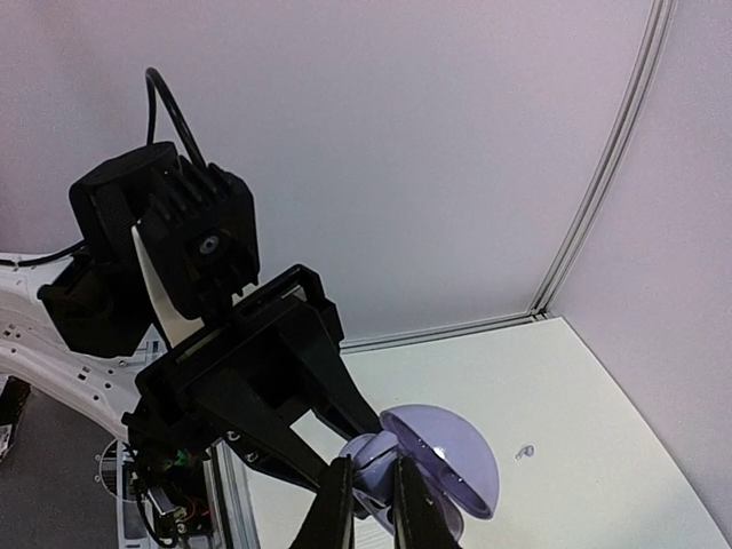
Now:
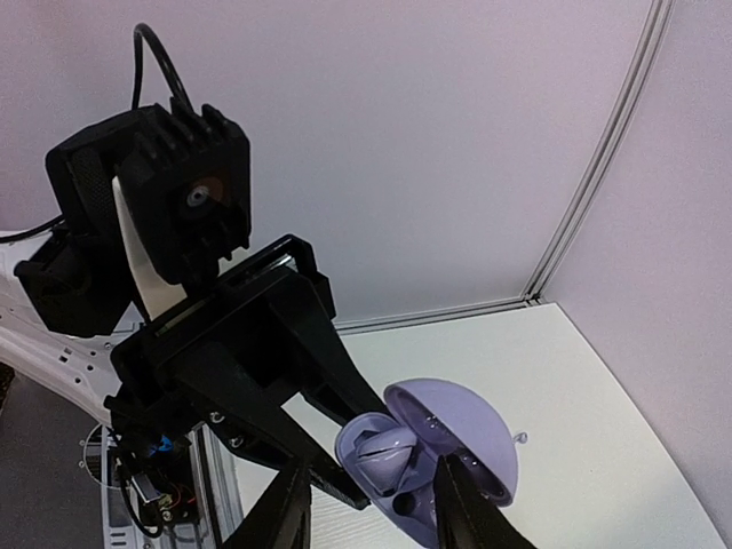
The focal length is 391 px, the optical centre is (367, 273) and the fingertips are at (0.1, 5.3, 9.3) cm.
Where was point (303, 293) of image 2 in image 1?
[310, 322]
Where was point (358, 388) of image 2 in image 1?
[360, 409]
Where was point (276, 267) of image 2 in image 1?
[286, 296]
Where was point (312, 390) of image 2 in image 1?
[321, 409]
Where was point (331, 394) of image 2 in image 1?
[337, 413]
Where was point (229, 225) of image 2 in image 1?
[239, 267]
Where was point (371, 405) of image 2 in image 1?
[371, 425]
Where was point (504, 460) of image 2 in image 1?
[485, 477]
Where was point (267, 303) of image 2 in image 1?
[277, 332]
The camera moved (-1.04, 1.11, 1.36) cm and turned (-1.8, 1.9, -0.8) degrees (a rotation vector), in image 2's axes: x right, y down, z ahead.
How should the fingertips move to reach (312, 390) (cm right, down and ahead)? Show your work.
Same point in image 1: (321, 409)
Lens distortion: too large to triangulate
Depth ~ 16.7 cm
Right of the camera ~ -2.4 cm
Down from the camera ~ 5.2 cm
From the fingertips = (right, down, depth) - fingertips = (-2.4, 5.2, 16.7) - (0.1, 5.3, 9.3) = (-2.5, -0.1, 7.4) cm
Between the fingers? no
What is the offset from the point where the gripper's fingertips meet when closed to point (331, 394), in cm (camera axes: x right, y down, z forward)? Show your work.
Same point in image 1: (337, 413)
Lens distortion: small
Corrected for the turn = (337, 413) rotated by (1.8, -1.9, 0.8) degrees = (322, 399)
Parallax in x = 322 - 331 = -9 px, too small to triangulate
Depth ~ 15.0 cm
Right of the camera ~ -1.5 cm
Down from the camera ~ 4.8 cm
From the fingertips = (right, down, depth) - fingertips = (-1.5, 4.8, 15.0) - (0.1, 5.3, 9.3) = (-1.6, -0.5, 5.7) cm
Between the fingers? no
